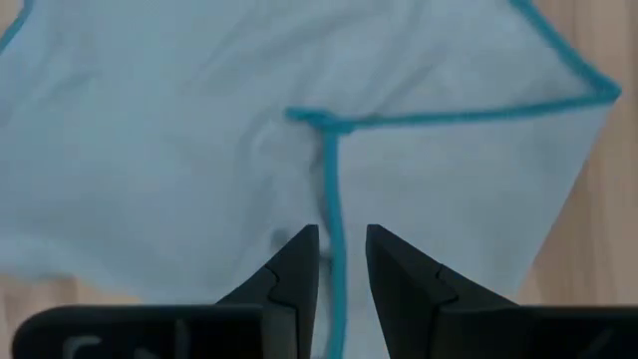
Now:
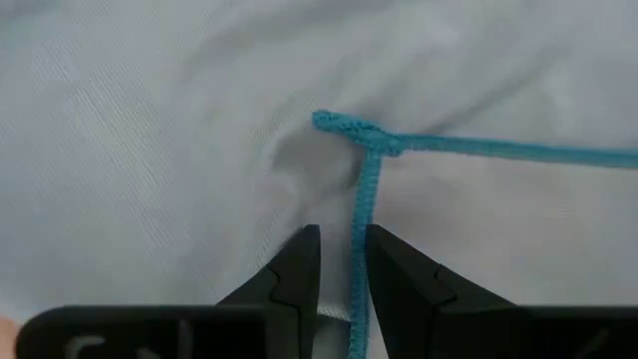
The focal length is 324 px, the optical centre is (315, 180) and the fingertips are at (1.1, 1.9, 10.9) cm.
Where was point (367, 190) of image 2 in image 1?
[331, 167]
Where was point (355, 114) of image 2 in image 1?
[313, 107]
